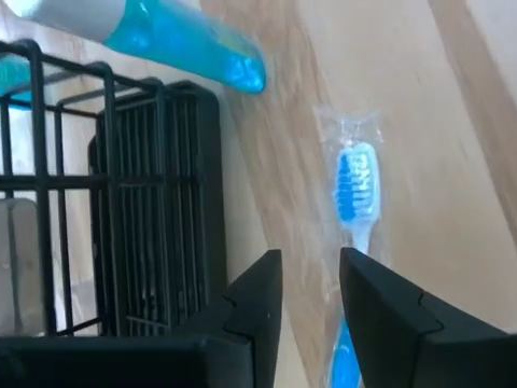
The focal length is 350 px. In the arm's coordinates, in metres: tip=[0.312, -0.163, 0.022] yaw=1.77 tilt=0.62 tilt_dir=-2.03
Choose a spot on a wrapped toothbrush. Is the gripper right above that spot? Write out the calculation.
Wrapped toothbrush: at (359, 216)
Where the gripper would land: (352, 245)
Error right in the picture: about 0.003 m
Error up in the picture: about 0.012 m
Picture right, in the arm's axes = (cos(yaw), sin(yaw)) = (cos(1.77), sin(1.77)) = (-0.198, 0.980)
Picture up, in the arm's axes = (-sin(yaw), cos(yaw)) = (-0.980, -0.198)
Move = error right * picture right + error up * picture up = 0.003 * (-0.198, 0.980) + 0.012 * (-0.980, -0.198) = (-0.012, 0.001) m
New position = tip + move = (0.312, -0.163) + (-0.012, 0.001) = (0.300, -0.162) m
Length of the move = sqrt((-0.012)^2 + 0.001^2) = 0.012 m
Lined up (within 0.02 m)? 0.012 < 0.02, so yes
